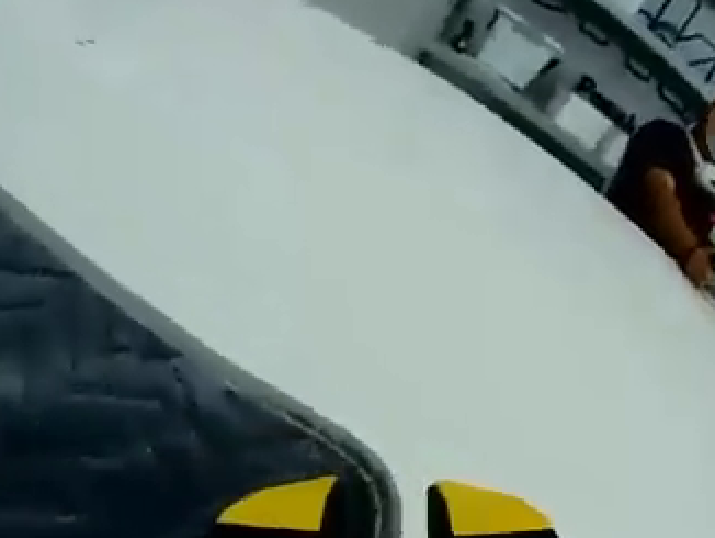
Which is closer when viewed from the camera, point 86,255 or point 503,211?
point 86,255

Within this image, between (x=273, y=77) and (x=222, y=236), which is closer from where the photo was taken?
(x=222, y=236)

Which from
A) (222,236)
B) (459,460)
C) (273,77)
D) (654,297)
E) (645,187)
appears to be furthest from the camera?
(645,187)

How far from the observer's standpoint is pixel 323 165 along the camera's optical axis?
26.9cm

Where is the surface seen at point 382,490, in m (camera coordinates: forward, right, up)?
(0.119, 0.007, -0.062)

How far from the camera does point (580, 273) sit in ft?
1.19

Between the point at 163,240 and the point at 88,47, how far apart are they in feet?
0.62

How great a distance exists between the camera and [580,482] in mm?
173

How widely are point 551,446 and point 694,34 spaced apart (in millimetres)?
2608

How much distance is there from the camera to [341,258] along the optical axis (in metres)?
0.21

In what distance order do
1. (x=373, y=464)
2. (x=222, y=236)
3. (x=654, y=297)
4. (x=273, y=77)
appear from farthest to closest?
(x=654, y=297), (x=273, y=77), (x=222, y=236), (x=373, y=464)

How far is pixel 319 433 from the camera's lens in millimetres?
131

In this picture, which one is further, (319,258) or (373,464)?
(319,258)

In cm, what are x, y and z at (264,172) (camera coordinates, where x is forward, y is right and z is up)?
(23.0, -4.8, 4.9)

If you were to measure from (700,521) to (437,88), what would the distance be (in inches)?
24.32

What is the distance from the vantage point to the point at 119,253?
142 millimetres

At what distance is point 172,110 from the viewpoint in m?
0.23

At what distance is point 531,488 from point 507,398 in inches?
1.79

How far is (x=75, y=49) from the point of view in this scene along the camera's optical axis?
0.23 m

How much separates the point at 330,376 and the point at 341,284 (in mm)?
52

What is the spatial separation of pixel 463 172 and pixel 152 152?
0.27 m

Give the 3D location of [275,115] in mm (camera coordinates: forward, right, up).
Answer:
(290, -54, 101)

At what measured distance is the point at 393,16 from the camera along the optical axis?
216.7cm
